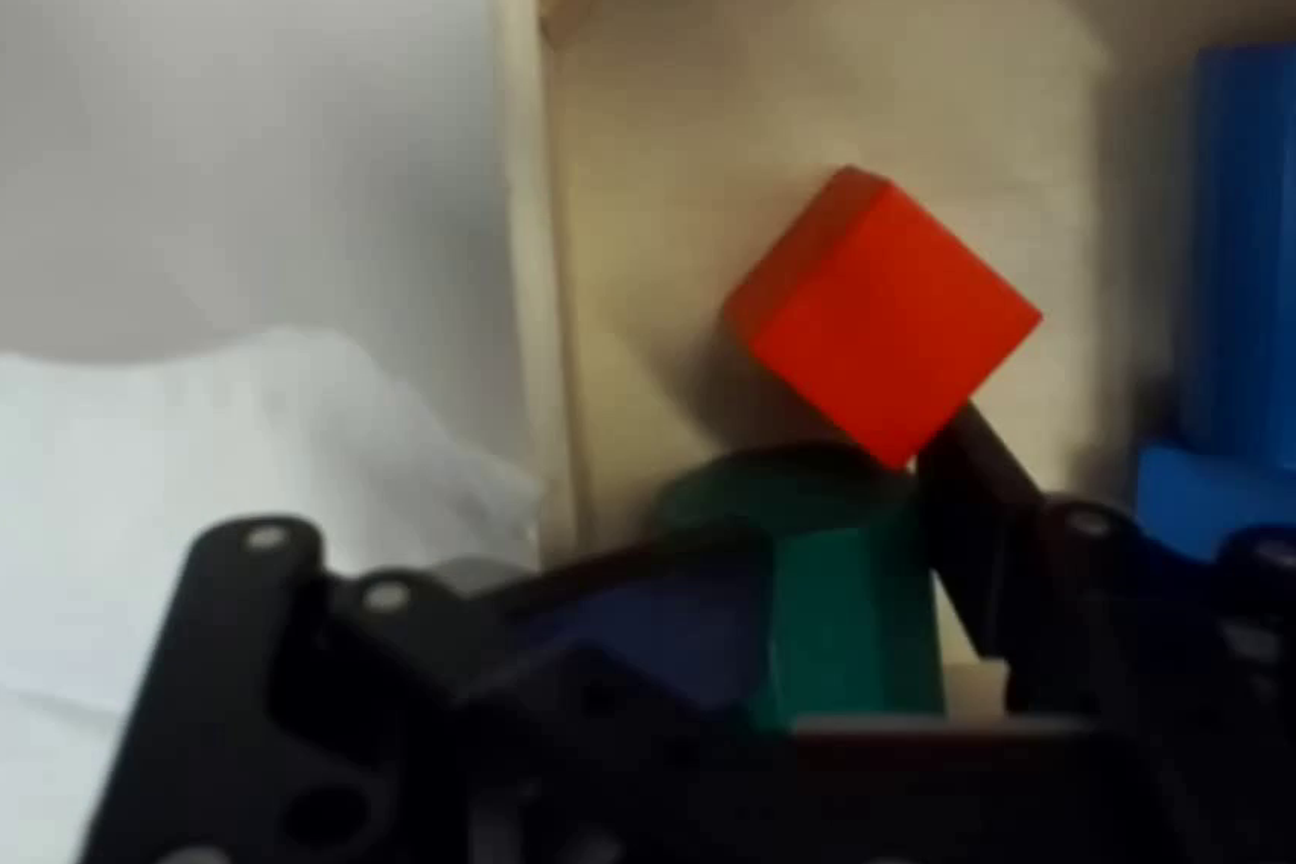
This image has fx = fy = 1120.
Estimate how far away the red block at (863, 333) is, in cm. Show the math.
Real size ≈ 2.9 cm
Edges: (807, 398), (950, 233)
Size in the image = √((950 - 807)² + (398 - 233)²) = 218 px
Distance from the camera = focal length · real size / size in the image = 1120 · 2.9 / 218 = 14.9 cm
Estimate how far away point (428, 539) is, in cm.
19.8
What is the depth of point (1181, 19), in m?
0.178
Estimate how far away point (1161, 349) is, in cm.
19.1
